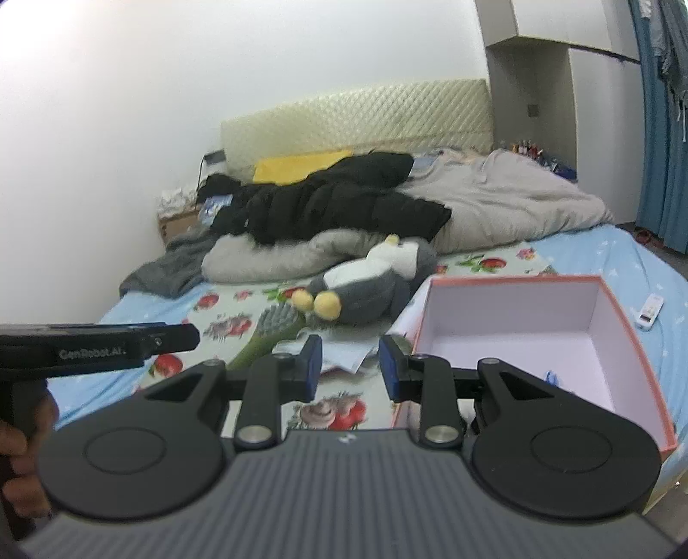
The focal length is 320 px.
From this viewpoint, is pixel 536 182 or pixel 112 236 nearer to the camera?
pixel 536 182

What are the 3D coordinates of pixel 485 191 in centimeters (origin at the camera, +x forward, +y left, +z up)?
(98.0, -45.5, 25.2)

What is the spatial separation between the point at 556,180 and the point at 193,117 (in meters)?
2.28

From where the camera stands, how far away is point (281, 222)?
902 millimetres

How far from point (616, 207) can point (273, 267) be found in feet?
7.43

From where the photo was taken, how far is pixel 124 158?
1.50 metres

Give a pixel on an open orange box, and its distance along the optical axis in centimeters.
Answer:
(538, 331), 48.9 centimeters

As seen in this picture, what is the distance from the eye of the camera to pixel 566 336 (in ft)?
1.52

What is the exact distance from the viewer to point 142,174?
5.461 feet

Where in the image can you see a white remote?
(649,310)

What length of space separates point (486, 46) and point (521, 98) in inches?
17.20

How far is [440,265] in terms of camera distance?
77.9 cm

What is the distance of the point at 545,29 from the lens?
1.14m

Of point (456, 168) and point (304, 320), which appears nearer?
point (304, 320)

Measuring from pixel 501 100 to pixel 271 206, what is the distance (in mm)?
1798

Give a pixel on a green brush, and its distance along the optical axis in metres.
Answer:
(269, 329), 0.606 metres

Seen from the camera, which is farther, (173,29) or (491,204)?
(173,29)

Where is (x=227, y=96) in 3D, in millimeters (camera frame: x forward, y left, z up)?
(1895, 851, 1200)

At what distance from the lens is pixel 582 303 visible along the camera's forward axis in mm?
434

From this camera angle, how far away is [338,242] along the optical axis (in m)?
0.82
